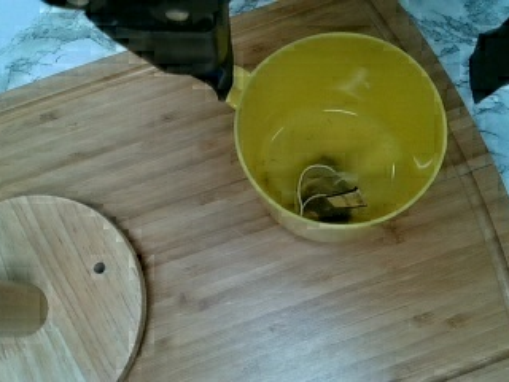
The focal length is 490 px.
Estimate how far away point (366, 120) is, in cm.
31.5
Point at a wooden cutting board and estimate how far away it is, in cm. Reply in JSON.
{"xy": [412, 304], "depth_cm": 30.1}
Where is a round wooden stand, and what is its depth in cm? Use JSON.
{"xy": [37, 301], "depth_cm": 28.2}
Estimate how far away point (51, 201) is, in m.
0.310
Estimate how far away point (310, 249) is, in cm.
31.4
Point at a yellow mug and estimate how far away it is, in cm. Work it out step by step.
Position in the image: (338, 101)
Opposite edges: (299, 39), (380, 221)
Apparent span = √((380 − 299)² + (221 − 39)²) = 199 px
Physical span ≈ 11.9 cm
Distance = focal length × physical span / apparent span = 490 × 11.9 / 199 = 29.3 cm
